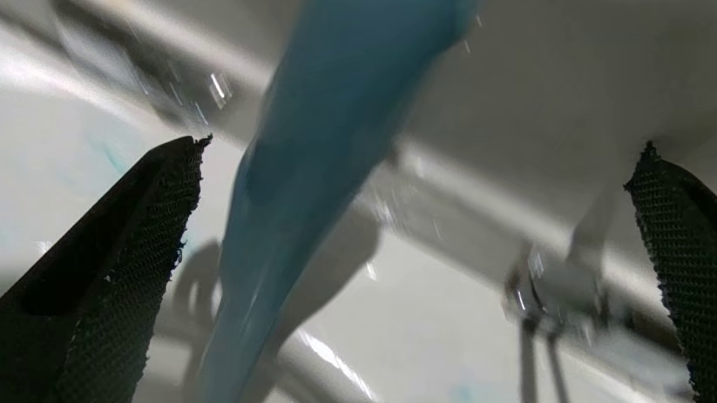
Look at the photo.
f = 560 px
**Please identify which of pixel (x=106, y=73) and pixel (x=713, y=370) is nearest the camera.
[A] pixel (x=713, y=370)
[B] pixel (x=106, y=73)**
A

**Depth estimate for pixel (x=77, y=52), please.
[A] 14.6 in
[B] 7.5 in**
B

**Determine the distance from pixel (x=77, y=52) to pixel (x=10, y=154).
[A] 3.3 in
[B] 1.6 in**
B

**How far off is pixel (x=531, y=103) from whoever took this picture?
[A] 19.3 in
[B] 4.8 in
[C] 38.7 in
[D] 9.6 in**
B

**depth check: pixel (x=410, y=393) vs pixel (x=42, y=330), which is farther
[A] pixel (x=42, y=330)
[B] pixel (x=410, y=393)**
B

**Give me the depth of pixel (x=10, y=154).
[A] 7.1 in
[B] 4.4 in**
A

